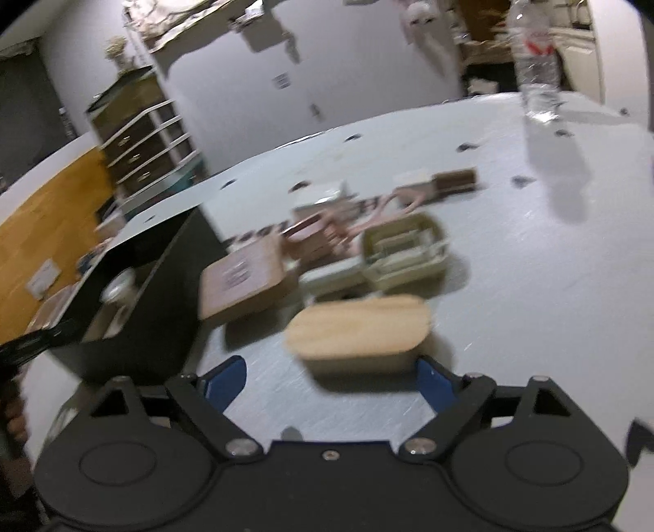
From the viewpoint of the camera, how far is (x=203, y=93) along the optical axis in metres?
0.983

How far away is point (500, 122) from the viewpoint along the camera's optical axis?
364mm

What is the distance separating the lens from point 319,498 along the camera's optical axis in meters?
0.042

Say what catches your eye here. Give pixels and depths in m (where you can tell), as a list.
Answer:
- black box [135, 295]
- tan flat box [245, 278]: 0.224 m
- beige tray container [403, 250]: 0.209 m
- oval wooden-lidded box [360, 334]: 0.161 m
- water bottle [536, 61]

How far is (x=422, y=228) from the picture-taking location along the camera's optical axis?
0.689ft

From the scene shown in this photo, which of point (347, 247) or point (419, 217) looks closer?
point (419, 217)

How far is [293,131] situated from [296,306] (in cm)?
108.1

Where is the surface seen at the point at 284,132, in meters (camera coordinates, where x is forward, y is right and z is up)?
(1.106, -0.198, 0.608)

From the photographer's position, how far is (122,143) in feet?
2.950

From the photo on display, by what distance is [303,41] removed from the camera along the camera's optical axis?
84.2cm

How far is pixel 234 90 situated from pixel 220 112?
116 mm

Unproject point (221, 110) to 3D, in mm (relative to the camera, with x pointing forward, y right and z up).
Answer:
(1040, -460, 709)

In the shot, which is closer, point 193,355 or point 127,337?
point 127,337

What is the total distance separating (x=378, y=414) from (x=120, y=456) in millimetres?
130

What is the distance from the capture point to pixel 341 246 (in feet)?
0.782

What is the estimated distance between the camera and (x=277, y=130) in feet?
3.617

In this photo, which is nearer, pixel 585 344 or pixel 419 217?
pixel 585 344

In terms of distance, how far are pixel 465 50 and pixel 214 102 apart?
989mm
